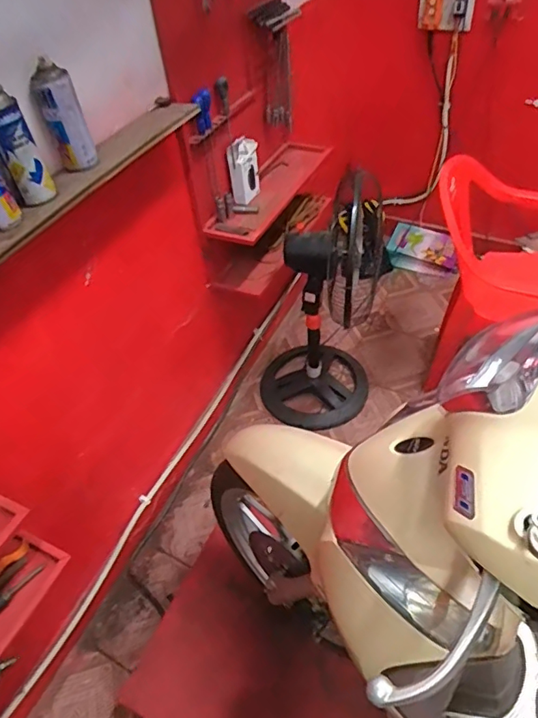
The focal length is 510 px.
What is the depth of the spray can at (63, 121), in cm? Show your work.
Opposite edges: (40, 57), (81, 171)
True size ≈ 20.8 cm
Apparent size = sqrt((81 - 40)^2 + (171 - 57)^2) = 121 px
Depth = focal length * true size / apparent size = 510 * 20.8 / 121 = 87.7 cm
